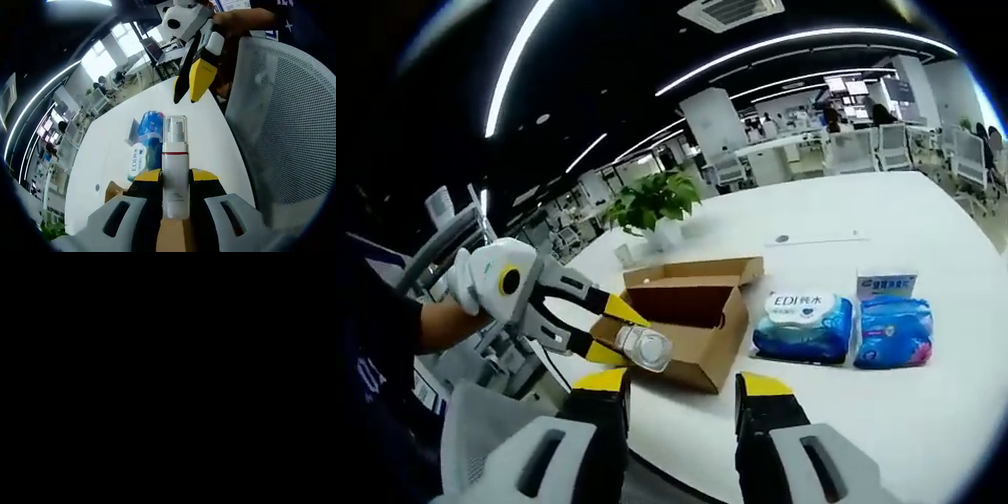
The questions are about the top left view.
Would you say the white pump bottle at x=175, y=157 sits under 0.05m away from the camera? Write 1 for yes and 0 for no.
0
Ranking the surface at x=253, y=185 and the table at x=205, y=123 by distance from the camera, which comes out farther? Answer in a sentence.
Measured from the camera, the farther of the surface at x=253, y=185 and the table at x=205, y=123 is the table at x=205, y=123.
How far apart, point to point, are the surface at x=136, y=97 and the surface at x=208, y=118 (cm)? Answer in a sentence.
From the surface at x=136, y=97 to the surface at x=208, y=118 it is 59.9cm.
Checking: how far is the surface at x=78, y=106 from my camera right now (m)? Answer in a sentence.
In this image, the depth of the surface at x=78, y=106 is roughly 4.276m.
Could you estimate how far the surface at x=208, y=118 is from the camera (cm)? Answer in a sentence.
The distance between the lens and the surface at x=208, y=118 is 37.5cm.
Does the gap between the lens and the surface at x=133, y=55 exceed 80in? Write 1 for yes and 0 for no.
1
